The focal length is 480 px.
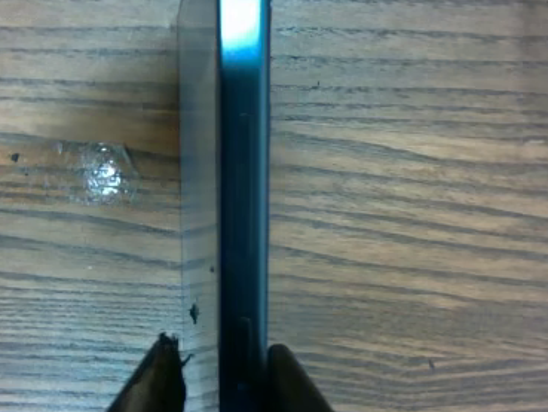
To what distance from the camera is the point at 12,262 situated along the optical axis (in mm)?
138

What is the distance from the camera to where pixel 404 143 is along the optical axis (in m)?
0.151

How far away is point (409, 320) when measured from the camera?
0.163 metres

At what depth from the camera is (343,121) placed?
147 millimetres

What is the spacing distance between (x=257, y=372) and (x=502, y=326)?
0.128 meters

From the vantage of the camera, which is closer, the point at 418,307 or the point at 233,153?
the point at 233,153

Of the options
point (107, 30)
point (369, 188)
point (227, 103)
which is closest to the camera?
point (227, 103)

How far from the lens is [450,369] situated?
16.9 centimetres

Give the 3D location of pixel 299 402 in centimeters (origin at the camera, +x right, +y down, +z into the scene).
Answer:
(0.3, 2.8, 7.0)

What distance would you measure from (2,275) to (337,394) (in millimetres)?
113

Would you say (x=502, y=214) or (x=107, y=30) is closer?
(x=107, y=30)

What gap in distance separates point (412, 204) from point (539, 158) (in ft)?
0.143

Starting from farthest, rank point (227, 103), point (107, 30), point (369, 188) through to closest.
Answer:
1. point (369, 188)
2. point (107, 30)
3. point (227, 103)

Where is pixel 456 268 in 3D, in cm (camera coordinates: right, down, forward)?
(5.9, 2.0, 16.2)

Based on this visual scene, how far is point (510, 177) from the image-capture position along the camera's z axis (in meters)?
0.159

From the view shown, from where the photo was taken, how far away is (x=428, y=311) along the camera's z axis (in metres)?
0.163

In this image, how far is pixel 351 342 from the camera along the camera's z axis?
161 mm

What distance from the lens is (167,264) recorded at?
5.74 inches

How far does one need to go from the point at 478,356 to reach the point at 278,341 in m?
0.069

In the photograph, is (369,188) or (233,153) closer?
(233,153)

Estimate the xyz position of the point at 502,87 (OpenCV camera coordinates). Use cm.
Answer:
(7.0, -3.7, 15.3)

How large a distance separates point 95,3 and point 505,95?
12.5 cm
